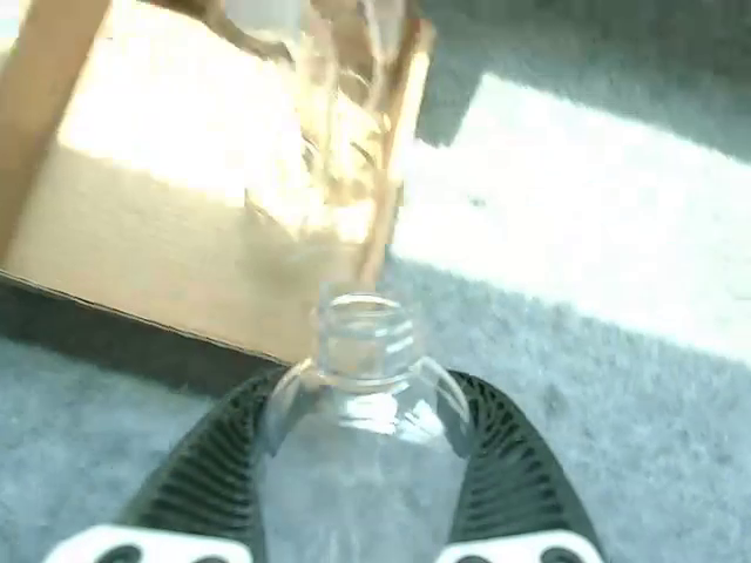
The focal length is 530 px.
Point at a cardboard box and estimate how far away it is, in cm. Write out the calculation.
Location: (129, 112)
Endpoints: (198, 337), (218, 36)
Apparent span = sqrt((218 - 198)**2 + (337 - 36)**2) = 302 px
True span ~ 14.2 cm
Distance = focal length * true span / apparent span = 530 * 14.2 / 302 = 24.9 cm
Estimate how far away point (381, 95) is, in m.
0.255
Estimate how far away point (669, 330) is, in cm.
26.0
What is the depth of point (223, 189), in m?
0.237
